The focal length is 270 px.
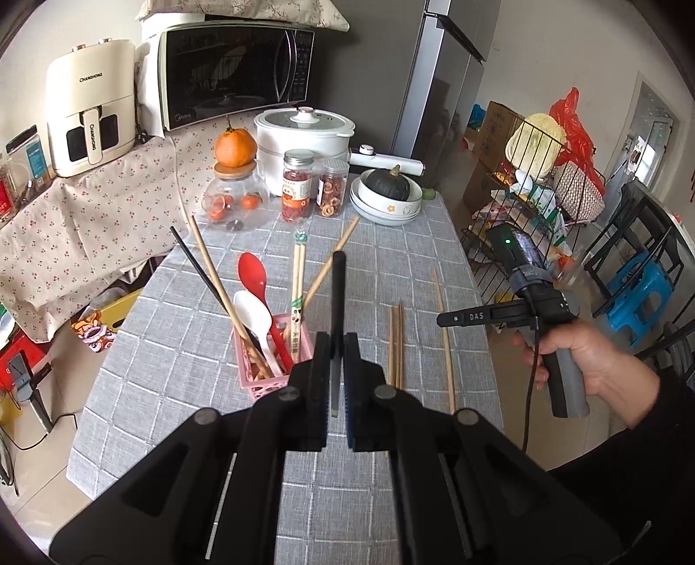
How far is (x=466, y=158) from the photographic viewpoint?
2.038 m

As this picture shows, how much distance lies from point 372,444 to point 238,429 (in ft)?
0.135

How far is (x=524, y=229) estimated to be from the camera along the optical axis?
0.541 meters

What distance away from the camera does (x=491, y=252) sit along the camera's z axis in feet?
2.139

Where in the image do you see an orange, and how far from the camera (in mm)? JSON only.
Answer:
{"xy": [235, 148], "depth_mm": 402}

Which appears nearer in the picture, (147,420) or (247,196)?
(147,420)

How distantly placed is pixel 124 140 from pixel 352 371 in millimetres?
662

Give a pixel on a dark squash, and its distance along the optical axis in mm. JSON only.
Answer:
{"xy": [387, 191], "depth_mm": 531}

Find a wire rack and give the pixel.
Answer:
(539,191)

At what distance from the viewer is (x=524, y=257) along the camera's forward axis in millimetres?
207

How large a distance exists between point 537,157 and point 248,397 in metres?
0.748

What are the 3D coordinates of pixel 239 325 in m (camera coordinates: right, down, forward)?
(-0.094, 0.051, 0.248)

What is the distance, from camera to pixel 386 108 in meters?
0.733

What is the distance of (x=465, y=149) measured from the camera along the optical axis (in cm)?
227.3

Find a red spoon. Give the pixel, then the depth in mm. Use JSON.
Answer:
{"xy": [252, 272], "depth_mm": 251}

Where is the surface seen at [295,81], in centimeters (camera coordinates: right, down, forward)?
(-11.7, -55.7, 62.1)

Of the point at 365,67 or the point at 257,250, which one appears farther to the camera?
the point at 365,67

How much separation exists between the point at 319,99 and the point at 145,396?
1013 mm

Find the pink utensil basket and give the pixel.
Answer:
(261, 378)

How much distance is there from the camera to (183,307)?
14.37 inches

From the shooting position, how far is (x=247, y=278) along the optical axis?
252 millimetres

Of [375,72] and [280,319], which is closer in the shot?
[280,319]

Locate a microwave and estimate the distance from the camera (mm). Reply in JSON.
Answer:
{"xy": [235, 70], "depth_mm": 468}
